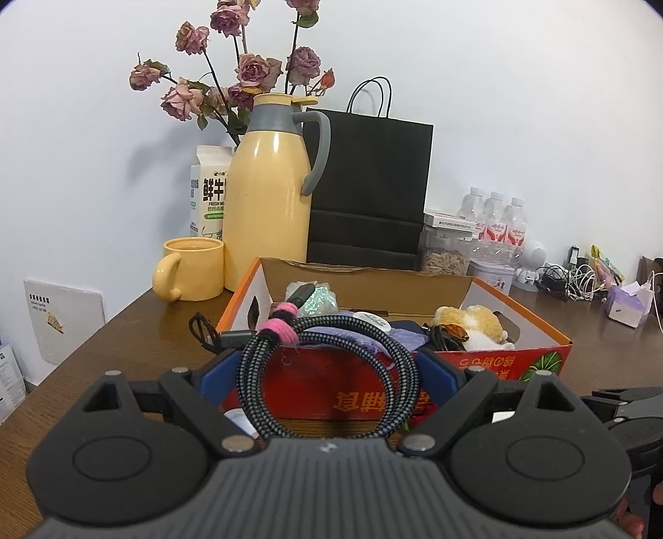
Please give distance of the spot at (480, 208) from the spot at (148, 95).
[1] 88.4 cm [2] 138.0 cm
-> 1
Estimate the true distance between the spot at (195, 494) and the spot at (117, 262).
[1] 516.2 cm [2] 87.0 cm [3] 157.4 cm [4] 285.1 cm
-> 2
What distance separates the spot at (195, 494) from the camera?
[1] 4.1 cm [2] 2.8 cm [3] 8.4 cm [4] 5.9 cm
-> 1
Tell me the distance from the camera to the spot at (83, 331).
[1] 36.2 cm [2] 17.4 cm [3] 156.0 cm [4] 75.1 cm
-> 4
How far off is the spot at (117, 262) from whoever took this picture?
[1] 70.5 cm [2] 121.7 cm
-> 1
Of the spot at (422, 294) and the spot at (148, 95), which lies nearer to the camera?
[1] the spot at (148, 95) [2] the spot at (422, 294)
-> 2
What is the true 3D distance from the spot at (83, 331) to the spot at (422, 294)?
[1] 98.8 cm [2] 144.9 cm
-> 1
